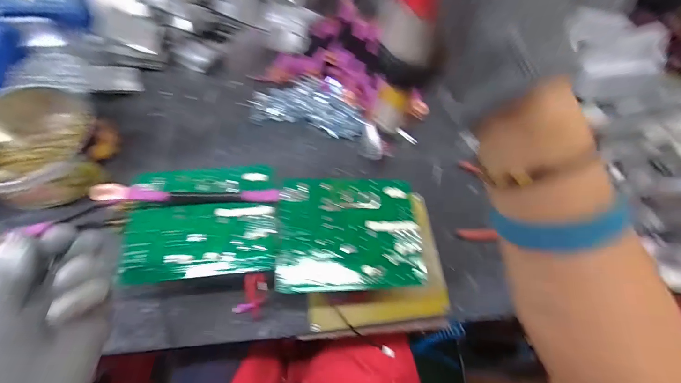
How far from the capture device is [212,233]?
31.1 cm

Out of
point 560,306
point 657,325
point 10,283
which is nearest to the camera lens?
point 657,325

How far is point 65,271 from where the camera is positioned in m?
0.20

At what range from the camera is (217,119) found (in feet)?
1.50

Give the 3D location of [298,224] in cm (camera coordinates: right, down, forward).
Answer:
(-4.5, 3.5, 30.9)

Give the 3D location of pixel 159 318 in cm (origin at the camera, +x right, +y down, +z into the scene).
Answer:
(-20.3, 14.1, 32.4)

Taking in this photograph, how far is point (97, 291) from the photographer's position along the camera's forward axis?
0.713 feet

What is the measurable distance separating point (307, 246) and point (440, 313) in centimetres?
19.4

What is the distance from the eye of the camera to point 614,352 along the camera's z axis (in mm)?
161

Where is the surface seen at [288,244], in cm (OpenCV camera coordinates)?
(-5.4, 5.5, 30.4)

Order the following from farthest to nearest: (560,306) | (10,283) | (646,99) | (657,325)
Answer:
(646,99) → (10,283) → (560,306) → (657,325)

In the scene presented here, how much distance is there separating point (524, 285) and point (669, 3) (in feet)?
2.81

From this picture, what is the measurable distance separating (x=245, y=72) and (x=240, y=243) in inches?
12.53

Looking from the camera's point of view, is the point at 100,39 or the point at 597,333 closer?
the point at 597,333

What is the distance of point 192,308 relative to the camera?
0.33 metres

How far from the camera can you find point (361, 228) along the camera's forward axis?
31.4cm

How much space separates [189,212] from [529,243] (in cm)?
31.3

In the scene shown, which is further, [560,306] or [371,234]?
[371,234]

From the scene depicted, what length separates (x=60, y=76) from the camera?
440mm

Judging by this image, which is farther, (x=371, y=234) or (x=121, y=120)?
(x=121, y=120)

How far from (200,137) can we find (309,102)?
0.17m

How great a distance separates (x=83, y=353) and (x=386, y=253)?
0.26 metres

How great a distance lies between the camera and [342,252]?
0.999ft
